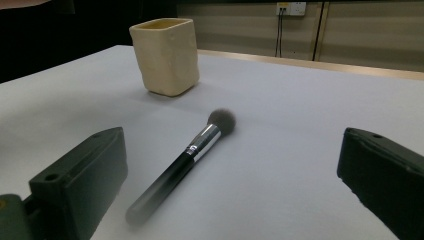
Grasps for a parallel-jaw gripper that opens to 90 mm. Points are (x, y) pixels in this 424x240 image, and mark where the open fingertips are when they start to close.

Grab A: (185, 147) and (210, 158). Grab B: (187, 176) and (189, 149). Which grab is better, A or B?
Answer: A

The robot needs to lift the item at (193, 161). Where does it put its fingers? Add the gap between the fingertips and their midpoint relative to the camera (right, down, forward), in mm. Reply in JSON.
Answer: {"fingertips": [[175, 155], [202, 169]], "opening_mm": 39, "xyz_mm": [-24, 45, 228]}

